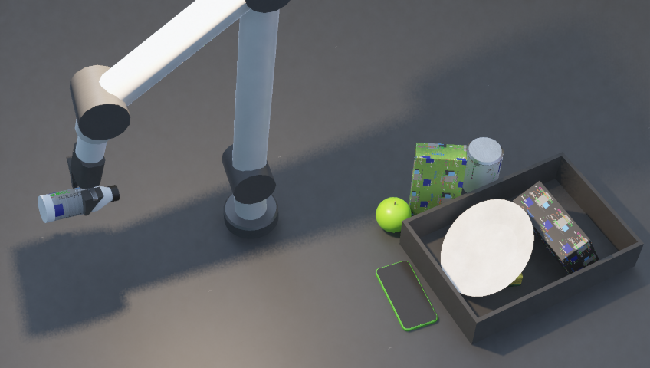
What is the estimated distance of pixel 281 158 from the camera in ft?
7.455

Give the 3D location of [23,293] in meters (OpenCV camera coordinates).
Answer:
(-0.572, 0.207, 2.049)

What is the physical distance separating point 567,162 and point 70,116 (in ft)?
3.471

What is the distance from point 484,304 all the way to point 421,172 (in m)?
0.279

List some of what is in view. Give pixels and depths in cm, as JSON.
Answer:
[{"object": "box", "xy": [556, 229], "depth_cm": 202.9}]

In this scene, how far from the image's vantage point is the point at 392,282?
81.39 inches

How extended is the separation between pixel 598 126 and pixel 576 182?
0.223 metres

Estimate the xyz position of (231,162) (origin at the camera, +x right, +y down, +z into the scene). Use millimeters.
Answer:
(-177, -41, 2038)

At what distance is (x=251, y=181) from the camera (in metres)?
2.010

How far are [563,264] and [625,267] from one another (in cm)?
15.7

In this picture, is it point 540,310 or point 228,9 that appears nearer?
point 228,9

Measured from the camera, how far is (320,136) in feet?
7.591

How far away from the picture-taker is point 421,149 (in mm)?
2060

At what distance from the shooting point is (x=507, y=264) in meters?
2.031

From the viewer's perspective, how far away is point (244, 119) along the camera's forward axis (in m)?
1.911

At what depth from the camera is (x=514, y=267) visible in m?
2.010

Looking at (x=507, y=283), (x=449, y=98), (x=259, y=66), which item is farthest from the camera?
(x=449, y=98)

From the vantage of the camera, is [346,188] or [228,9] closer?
[228,9]
